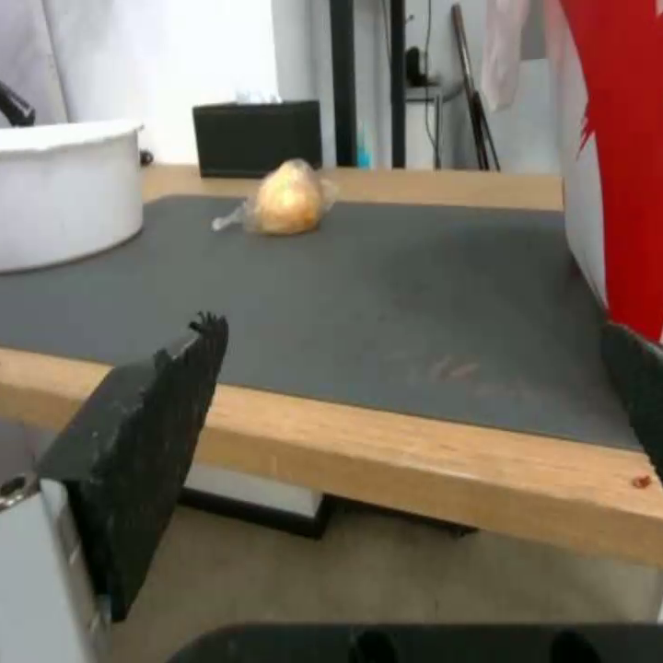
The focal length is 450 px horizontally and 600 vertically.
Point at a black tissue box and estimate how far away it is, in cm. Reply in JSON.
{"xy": [244, 139], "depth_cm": 80.6}
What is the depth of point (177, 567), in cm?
121.2
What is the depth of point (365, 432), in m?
0.26
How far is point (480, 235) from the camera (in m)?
0.51
